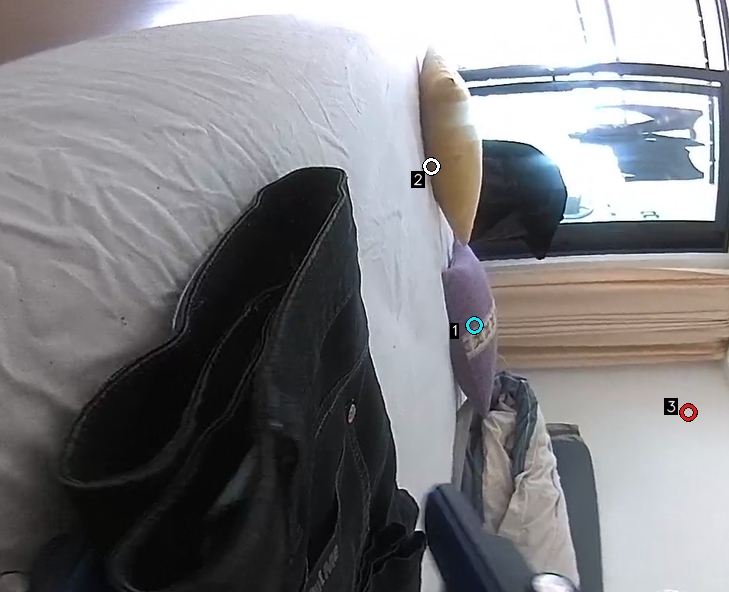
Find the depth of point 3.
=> About 2.53 metres.
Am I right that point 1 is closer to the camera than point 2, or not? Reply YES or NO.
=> NO.
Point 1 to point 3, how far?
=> About 2.37 metres.
